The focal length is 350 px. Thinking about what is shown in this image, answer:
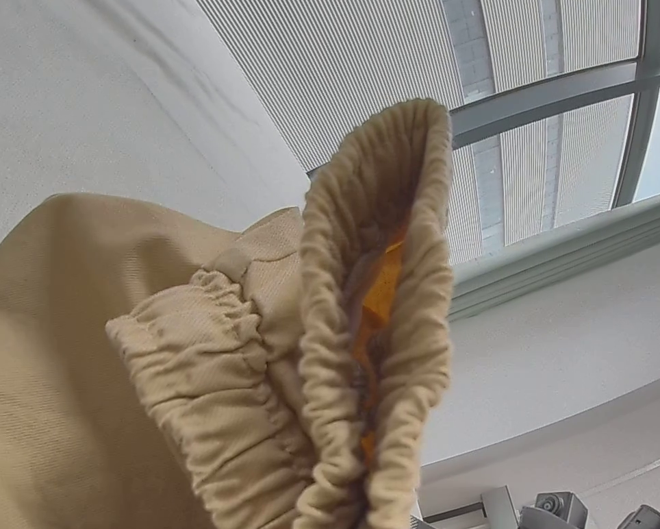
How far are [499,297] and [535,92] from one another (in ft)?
3.673

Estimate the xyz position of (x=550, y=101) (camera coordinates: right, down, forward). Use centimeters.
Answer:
(86.1, -68.3, 125.9)

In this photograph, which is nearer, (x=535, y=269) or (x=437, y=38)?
(x=437, y=38)

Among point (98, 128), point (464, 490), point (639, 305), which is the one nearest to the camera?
point (98, 128)

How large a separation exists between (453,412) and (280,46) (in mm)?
1863

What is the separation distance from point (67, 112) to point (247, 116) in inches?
24.01

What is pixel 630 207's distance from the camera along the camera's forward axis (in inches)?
64.91

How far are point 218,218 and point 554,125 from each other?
61.25 inches

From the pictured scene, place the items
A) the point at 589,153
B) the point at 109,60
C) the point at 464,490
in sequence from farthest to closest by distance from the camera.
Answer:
the point at 464,490, the point at 589,153, the point at 109,60

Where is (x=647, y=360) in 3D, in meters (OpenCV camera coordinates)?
(1.784, 0.439, 1.521)

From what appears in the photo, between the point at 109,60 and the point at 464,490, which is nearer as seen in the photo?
the point at 109,60

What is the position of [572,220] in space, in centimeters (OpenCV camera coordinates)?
(136.3, -30.2, 180.2)

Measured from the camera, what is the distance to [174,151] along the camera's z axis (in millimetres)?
403

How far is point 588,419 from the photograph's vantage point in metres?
1.728

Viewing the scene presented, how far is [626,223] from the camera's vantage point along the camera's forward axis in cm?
166.6

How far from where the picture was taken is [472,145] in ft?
4.589

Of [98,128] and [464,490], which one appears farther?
[464,490]

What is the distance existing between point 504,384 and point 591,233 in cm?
96.0

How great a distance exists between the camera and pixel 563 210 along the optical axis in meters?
1.737

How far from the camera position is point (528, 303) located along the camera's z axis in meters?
1.962

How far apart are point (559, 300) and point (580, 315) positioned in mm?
155

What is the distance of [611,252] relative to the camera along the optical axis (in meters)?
1.822

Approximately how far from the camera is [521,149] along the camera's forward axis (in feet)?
4.728
